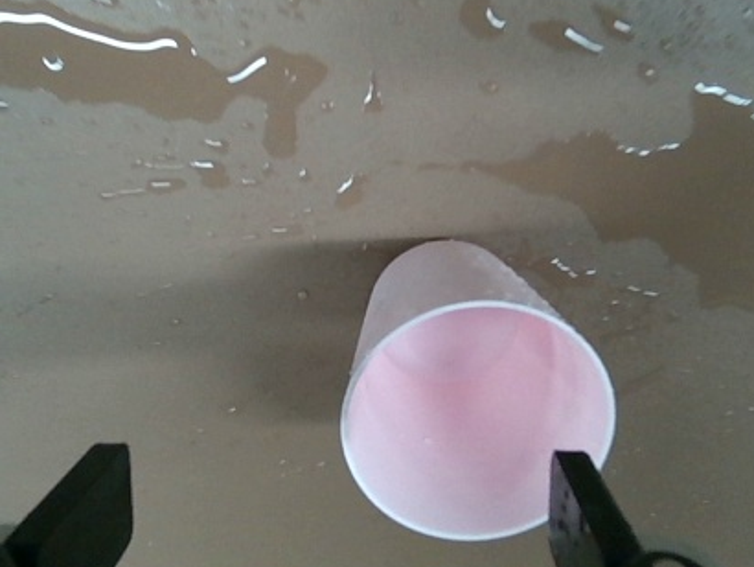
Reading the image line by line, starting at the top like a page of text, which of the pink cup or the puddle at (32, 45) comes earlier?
The puddle
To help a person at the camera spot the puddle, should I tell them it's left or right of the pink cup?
Left
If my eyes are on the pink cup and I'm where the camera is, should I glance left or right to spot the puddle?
Left
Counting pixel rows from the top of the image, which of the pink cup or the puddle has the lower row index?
The puddle
